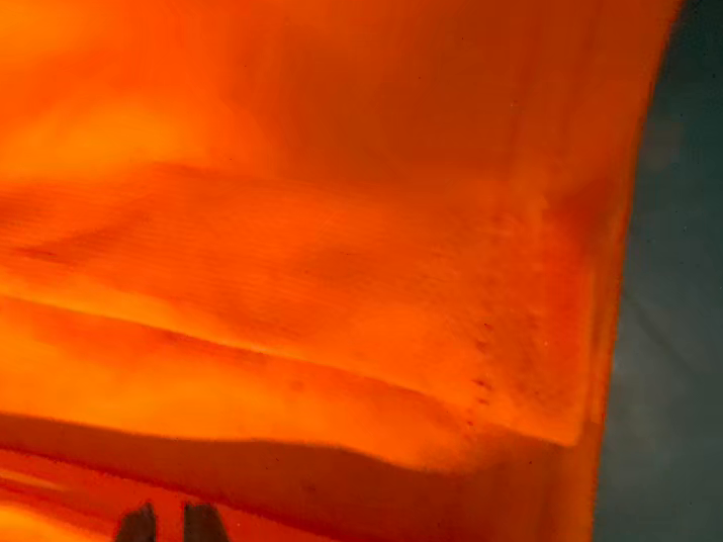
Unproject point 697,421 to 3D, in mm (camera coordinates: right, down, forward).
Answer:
(53, 22, 142)

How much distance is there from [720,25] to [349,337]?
6.9cm

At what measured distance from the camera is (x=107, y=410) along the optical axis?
0.146 metres

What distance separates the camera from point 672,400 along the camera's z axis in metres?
0.140

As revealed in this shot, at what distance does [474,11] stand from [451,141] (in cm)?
1.9

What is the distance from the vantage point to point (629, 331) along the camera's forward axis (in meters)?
0.135

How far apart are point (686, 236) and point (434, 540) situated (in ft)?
0.234

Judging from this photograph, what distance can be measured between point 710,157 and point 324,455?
0.082 meters

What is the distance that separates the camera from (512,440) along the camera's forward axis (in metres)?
0.140

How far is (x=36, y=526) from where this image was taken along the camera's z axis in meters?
0.149

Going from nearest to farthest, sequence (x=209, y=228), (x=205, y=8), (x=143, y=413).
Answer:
(x=205, y=8), (x=209, y=228), (x=143, y=413)

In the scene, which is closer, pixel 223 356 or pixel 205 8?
pixel 205 8

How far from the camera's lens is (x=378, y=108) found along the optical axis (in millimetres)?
109

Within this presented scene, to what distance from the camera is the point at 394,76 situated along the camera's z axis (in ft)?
0.347

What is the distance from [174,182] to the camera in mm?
114

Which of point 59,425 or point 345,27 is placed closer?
point 345,27

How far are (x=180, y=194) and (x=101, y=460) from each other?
0.072 metres

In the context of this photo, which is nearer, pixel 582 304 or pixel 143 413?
pixel 582 304

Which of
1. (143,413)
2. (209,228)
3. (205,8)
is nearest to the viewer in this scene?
(205,8)

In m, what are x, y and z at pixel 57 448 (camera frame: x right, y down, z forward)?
(-0.071, 0.040, 0.153)

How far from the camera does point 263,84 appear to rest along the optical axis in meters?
0.106

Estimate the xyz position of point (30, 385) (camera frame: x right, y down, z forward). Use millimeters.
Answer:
(-74, 25, 145)
